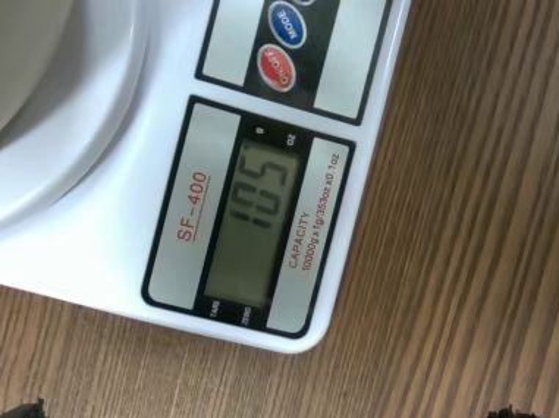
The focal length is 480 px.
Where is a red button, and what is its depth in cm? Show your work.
Position in the image: (280, 65)
Endpoints: (262, 47), (290, 88)
Apparent span = sqrt((290 - 262)^2 + (88 - 47)^2) = 50 px
Real span: about 1.6 cm
Depth = focal length * real span / apparent span = 480 * 1.6 / 50 = 15.4 cm
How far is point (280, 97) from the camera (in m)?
0.153
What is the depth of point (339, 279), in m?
0.159
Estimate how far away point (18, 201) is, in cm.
13.9
